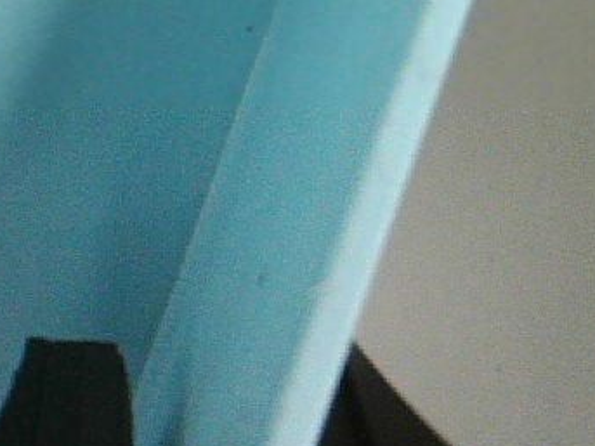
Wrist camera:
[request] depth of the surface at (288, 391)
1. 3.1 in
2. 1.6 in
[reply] 1.
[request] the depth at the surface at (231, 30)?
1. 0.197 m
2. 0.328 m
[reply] 1.
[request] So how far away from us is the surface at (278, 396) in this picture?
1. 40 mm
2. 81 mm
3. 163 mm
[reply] 2.
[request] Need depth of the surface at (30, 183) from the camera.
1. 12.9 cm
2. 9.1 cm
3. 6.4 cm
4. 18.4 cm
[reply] 4.
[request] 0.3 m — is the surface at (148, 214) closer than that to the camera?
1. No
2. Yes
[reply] 2.
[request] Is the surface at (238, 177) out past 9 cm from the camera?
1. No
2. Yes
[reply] 2.
